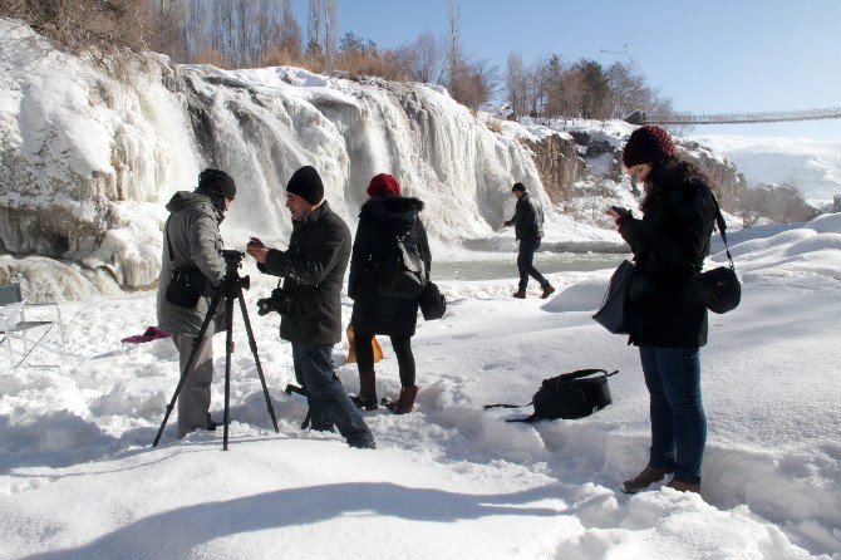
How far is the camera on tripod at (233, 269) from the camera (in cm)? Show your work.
Opposite edges: (235, 249), (241, 288)
Physical size ≈ 20.4 cm
Size in pixels = √((241 − 235)² + (288 − 249)²) = 39 px
Focal length ≈ 680 px
Distance from the camera = focal length × physical size ÷ size in pixels = 680 × 20.4 ÷ 39 = 355.7 cm
